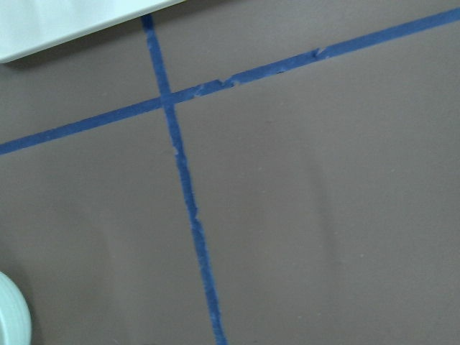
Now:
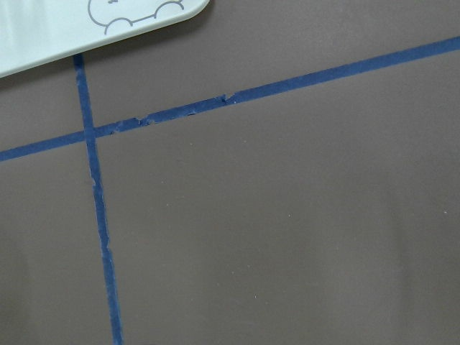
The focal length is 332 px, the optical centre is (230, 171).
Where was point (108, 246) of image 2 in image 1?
[197, 217]
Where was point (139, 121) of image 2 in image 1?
[222, 82]
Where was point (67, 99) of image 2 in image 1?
[138, 64]
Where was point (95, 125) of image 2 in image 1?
[172, 90]
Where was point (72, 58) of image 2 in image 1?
[140, 20]
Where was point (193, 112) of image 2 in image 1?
[282, 70]
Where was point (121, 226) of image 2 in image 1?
[210, 195]
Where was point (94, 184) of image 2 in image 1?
[176, 153]
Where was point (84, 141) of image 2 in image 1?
[161, 108]
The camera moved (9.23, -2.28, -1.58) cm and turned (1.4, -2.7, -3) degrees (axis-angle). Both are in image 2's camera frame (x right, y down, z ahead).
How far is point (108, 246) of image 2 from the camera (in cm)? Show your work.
Same point in image 1: (197, 217)
Lens distortion: small
Corrected for the turn = (197, 217) rotated by (-1.4, 2.7, 3) degrees = (210, 224)
Parallax in x = 210 - 108 = 102 px
Pixels from centre = 210 - 230 = -20 px
Depth = (focal length * move right - pixels from centre * move ahead) / parallax = (332 * 9.23 - (-20) * (-1.58)) / 102 = (3064.36 - 31.6) / 102 = 3032.76 / 102 = 29.7 cm
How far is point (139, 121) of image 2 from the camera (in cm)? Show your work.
Same point in image 1: (222, 82)
Lens distortion: small
Corrected for the turn = (222, 82) rotated by (-1.4, 2.7, 3) degrees = (242, 91)
Parallax in x = 242 - 139 = 103 px
Pixels from centre = 242 - 230 = 12 px
Depth = (focal length * move right - pixels from centre * move ahead) / parallax = (332 * 9.23 - 12 * (-1.58)) / 103 = (3064.36 - (-18.96)) / 103 = 3083.32 / 103 = 29.9 cm
